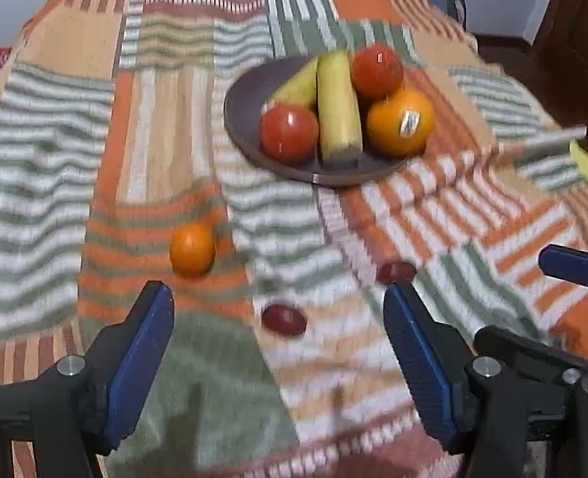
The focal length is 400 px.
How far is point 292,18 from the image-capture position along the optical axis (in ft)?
1.573

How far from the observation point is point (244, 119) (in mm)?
340

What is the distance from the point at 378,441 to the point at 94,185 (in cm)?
27.3

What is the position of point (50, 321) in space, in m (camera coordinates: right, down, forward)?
(-0.157, 0.059, 0.219)

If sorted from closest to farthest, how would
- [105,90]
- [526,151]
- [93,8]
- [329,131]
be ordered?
1. [329,131]
2. [526,151]
3. [105,90]
4. [93,8]

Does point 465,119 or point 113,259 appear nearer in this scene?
point 113,259

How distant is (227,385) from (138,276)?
0.320 feet

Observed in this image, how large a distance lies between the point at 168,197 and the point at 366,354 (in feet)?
0.627

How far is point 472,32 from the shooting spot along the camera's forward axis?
172.1cm

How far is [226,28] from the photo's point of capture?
448 millimetres

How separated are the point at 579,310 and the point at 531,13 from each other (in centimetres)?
227.6

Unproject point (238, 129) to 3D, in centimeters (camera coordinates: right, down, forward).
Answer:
(-4.8, -9.5, 33.1)

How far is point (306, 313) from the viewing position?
0.801ft

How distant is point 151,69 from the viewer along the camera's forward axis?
0.393 metres

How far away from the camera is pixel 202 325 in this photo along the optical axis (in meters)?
0.226

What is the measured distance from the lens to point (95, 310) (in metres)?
0.219

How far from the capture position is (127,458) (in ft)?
0.564

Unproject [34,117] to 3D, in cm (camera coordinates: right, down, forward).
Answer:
(-24.5, -10.7, 30.0)

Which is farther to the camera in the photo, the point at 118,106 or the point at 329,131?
the point at 118,106

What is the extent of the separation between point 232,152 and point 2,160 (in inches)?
8.10

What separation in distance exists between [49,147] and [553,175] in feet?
1.650

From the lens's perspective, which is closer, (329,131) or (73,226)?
(73,226)

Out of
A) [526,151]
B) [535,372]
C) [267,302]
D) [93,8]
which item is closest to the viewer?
[535,372]
